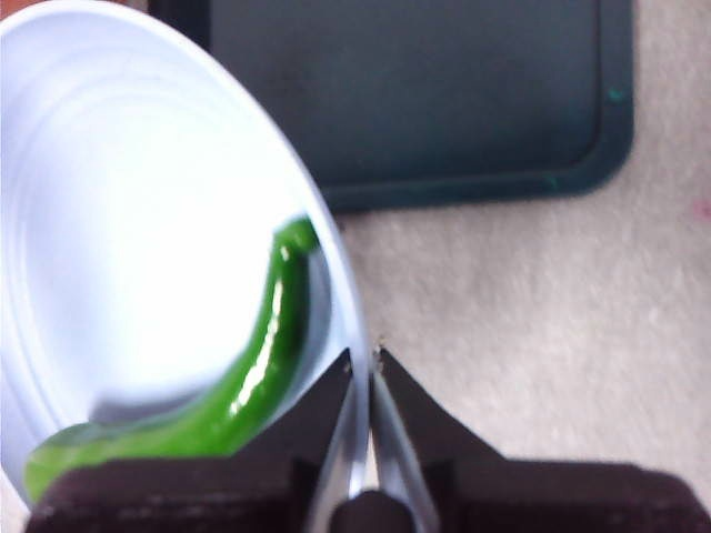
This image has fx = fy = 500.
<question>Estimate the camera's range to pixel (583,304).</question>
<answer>8.4 in.</answer>
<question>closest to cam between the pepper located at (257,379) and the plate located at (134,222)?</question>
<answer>The pepper.</answer>
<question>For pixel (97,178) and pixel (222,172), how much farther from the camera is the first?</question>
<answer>0.9 in.</answer>
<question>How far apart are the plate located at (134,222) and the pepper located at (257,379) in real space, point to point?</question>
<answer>2.8 in.</answer>
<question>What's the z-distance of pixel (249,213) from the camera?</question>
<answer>6.0 in.</answer>
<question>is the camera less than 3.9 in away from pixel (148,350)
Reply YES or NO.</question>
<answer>NO.</answer>
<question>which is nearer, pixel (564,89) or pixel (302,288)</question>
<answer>Pixel (302,288).</answer>
